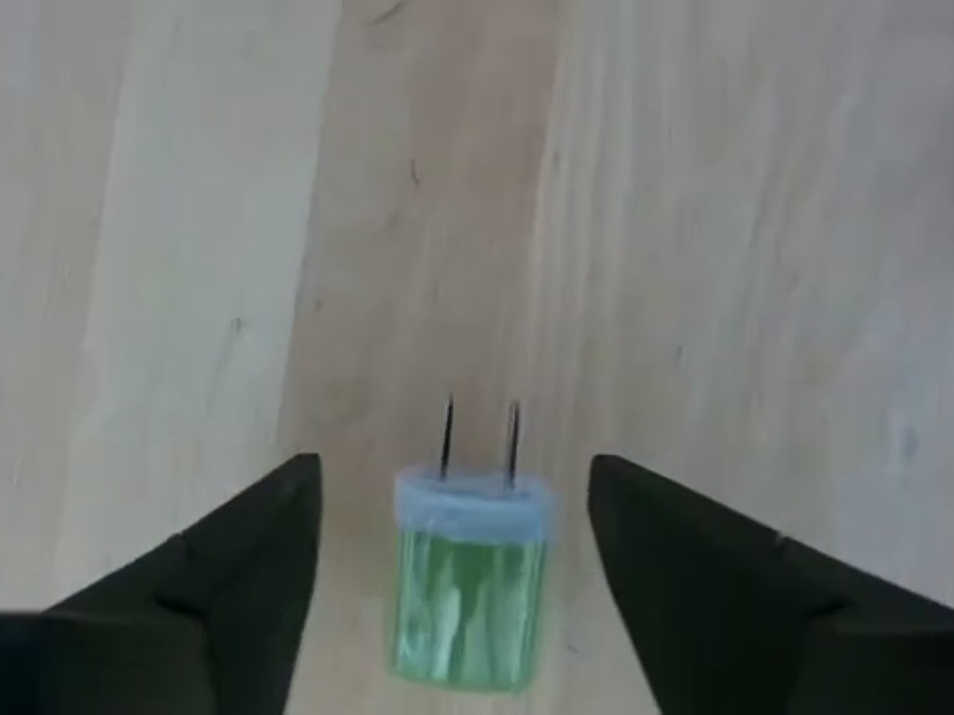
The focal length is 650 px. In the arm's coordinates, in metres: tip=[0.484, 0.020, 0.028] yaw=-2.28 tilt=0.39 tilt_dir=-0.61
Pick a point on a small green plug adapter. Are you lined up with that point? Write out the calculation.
Small green plug adapter: at (470, 582)
Going straight down, the gripper lands at: (449, 461)
Error right in the picture: about 0.003 m
Error up in the picture: about -0.019 m
Picture right, in the arm's axes = (cos(yaw), sin(yaw)) = (cos(-2.28), sin(-2.28)) = (-0.651, -0.759)
Picture up, in the arm's axes = (-sin(yaw), cos(yaw)) = (0.759, -0.651)
Move = error right * picture right + error up * picture up = 0.003 * (-0.651, -0.759) + (-0.019) * (0.759, -0.651) = (-0.016, 0.010) m
Target = tip + move = (0.484, 0.020) + (-0.016, 0.010) = (0.468, 0.030) m
Distance to move = sqrt((-0.016)^2 + 0.010^2) = 0.019 m
Lined up (within 0.02 m)? 0.019 < 0.02, so yes
